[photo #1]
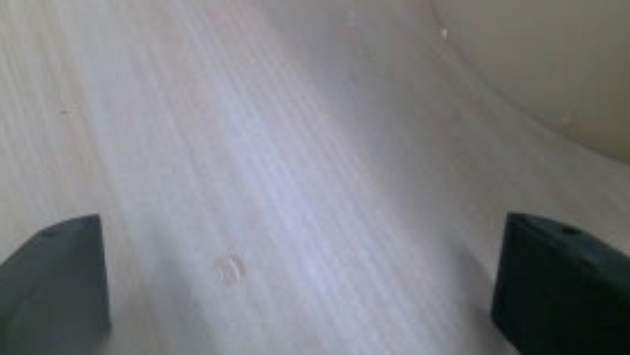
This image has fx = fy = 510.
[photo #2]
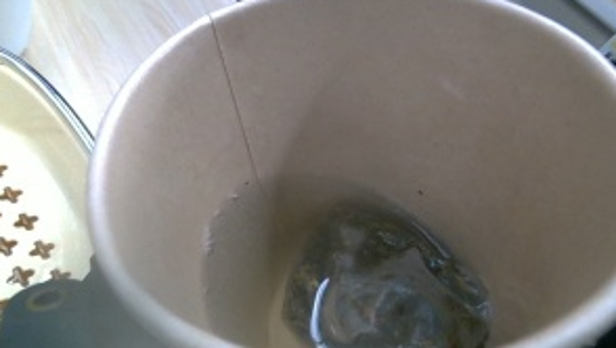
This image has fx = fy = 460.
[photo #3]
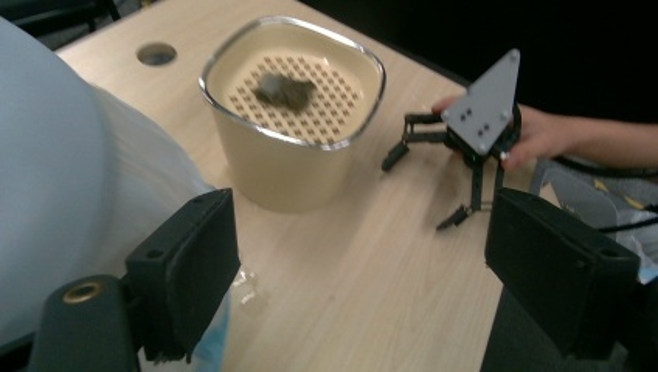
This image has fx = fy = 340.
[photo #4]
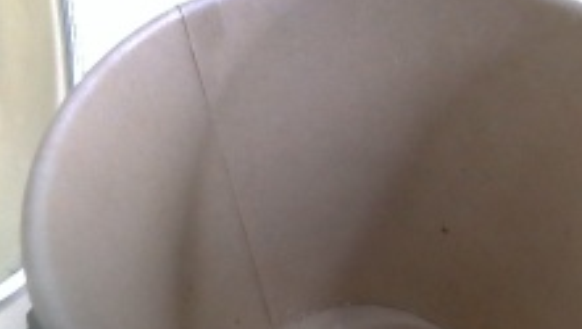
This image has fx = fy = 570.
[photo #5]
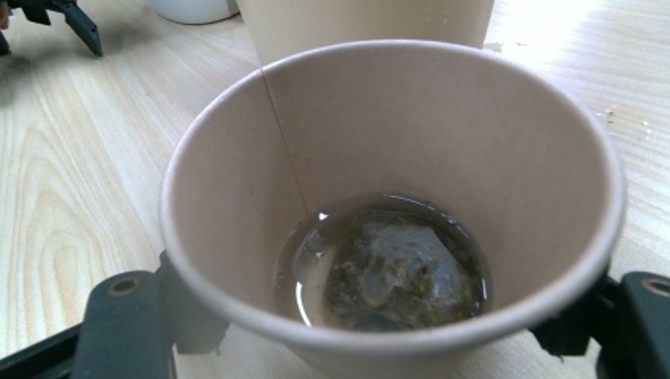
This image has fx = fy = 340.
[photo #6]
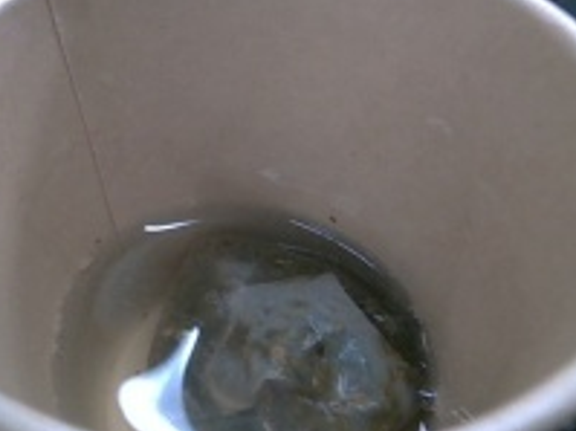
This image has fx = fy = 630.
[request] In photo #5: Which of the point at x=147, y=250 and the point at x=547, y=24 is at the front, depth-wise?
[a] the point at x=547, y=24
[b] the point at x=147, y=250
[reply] [b]
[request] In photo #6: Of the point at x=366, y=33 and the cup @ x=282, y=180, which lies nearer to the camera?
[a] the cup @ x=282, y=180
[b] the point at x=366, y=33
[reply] [b]
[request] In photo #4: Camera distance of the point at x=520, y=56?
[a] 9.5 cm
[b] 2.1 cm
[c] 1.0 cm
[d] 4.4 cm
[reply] [a]
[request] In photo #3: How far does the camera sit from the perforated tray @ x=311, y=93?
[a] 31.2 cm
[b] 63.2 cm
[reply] [a]
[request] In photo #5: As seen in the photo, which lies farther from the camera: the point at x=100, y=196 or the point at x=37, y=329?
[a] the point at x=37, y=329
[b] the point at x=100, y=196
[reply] [b]
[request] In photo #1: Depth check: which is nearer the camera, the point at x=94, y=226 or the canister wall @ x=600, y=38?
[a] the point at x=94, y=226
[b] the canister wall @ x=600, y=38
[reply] [a]
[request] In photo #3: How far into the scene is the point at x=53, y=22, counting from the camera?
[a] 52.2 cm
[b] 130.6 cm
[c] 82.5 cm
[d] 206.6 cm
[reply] [c]
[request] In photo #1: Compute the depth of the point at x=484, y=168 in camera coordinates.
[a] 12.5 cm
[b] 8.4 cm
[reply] [a]
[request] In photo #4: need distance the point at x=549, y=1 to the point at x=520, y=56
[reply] 1.0 cm.
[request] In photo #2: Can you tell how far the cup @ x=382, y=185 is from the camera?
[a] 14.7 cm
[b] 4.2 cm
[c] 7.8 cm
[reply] [a]
